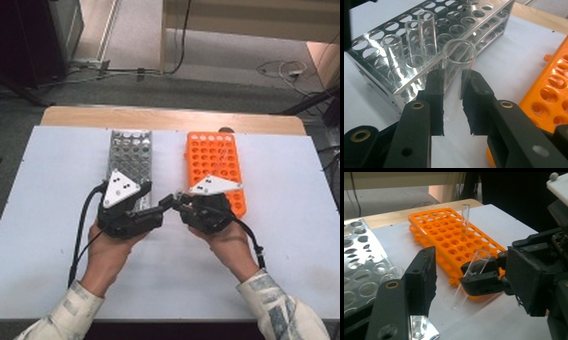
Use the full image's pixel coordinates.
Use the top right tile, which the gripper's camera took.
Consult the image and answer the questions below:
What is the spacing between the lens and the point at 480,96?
78 millimetres

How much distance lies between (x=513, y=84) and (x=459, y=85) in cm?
17.1

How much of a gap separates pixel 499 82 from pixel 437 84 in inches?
6.68

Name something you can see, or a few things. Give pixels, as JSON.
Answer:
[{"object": "clear test tube", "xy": [458, 57]}, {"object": "silver metal rack", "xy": [380, 87]}]

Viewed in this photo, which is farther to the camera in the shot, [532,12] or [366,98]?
[532,12]

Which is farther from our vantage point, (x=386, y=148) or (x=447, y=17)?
(x=447, y=17)

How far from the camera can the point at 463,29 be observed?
0.190 metres

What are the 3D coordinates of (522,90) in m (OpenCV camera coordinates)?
(0.096, 0.009, 0.229)

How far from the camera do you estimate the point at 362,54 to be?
0.524ft

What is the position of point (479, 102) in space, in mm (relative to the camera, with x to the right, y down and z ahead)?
(12, 9, 79)

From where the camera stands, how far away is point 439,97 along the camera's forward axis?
77mm

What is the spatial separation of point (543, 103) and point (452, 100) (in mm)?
110

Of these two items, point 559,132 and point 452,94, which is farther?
point 452,94

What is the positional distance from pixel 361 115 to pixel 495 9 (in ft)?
0.776

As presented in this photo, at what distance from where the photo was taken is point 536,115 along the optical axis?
0.155 meters

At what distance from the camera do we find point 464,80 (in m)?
0.083

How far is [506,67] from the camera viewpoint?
0.255 m

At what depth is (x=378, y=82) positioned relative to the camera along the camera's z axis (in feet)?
0.469
